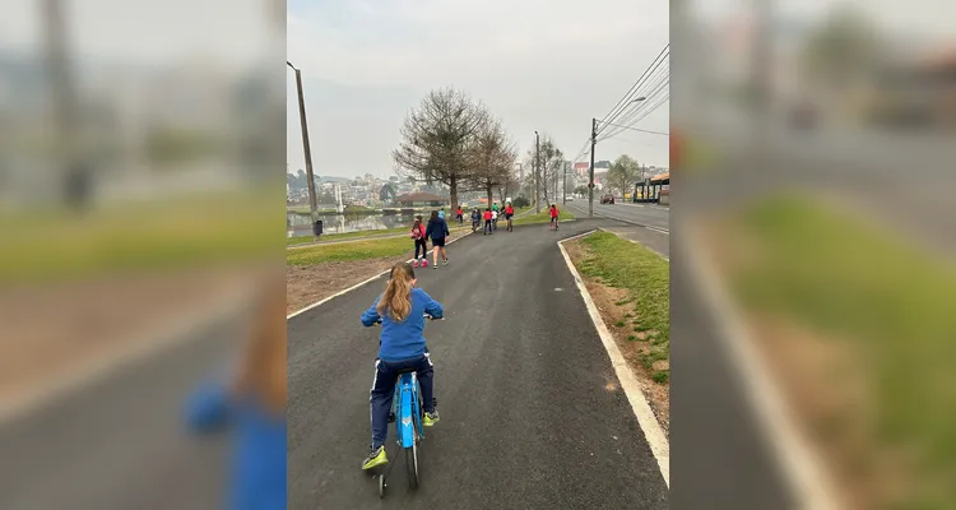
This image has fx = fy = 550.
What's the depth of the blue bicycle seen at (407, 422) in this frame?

The blue bicycle seen at (407, 422) lies at roughly 277.8 centimeters from the camera.

